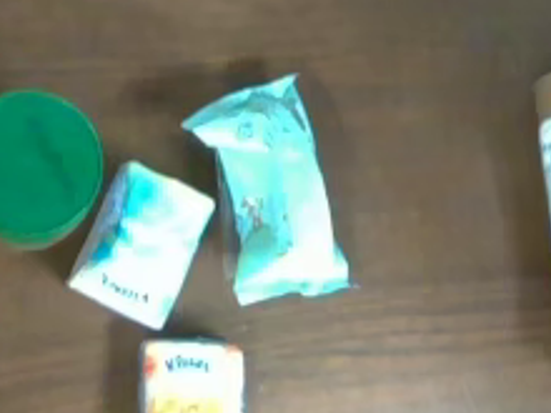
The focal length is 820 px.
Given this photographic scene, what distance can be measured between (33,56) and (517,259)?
1.024ft

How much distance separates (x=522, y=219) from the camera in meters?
0.519

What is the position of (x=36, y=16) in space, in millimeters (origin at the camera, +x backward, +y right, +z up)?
(-444, -135, 107)

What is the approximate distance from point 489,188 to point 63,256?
0.261 meters

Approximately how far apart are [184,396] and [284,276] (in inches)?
3.14

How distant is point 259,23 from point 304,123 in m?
0.080

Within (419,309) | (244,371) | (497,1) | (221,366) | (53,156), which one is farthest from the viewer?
(497,1)

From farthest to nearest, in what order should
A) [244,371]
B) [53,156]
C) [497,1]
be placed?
[497,1], [244,371], [53,156]

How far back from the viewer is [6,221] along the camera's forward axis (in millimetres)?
345

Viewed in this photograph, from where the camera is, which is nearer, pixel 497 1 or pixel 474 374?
pixel 474 374

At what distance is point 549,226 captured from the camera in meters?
0.524

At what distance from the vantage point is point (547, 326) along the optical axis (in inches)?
20.24

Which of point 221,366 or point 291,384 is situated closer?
point 221,366

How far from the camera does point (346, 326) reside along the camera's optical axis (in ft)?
1.559

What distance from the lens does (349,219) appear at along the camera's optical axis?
19.08 inches

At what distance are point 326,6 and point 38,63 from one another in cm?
17.8

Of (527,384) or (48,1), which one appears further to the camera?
(527,384)

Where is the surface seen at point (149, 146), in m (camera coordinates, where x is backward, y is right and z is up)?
(-0.454, -0.072, 0.034)

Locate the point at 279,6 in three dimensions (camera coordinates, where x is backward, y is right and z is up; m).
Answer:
(-0.489, 0.001, 0.120)

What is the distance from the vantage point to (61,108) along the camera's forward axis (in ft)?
1.174

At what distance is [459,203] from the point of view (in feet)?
1.666

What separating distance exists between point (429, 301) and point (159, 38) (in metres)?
0.221

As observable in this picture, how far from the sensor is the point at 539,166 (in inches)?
20.77
